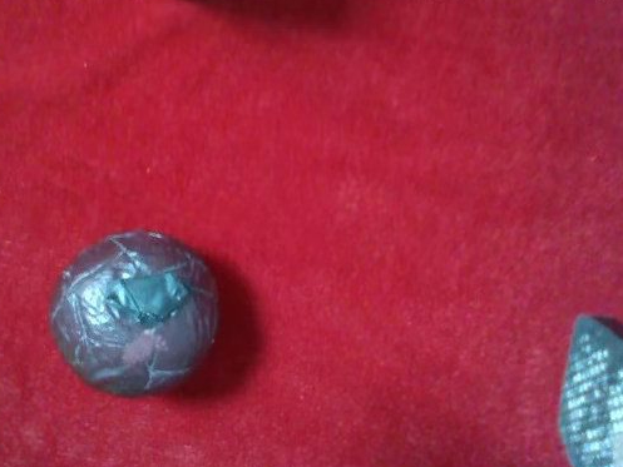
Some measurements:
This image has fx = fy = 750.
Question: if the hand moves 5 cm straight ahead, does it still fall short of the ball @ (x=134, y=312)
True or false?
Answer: true

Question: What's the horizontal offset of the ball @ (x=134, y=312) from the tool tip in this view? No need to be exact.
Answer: Best guess: 4 cm to the left.

